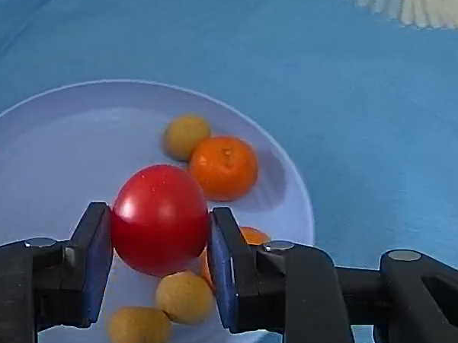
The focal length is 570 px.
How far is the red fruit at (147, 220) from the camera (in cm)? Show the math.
Physical span ≈ 2.3 cm
Edge pixels: (111, 220), (209, 220)
Apparent span = 209 - 111 = 98 px
Distance from the camera = focal length · physical span / apparent span = 570 · 2.3 / 98 = 13.4 cm
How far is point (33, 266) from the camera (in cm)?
9.2
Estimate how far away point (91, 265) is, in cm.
10.4
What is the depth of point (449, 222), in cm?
30.6
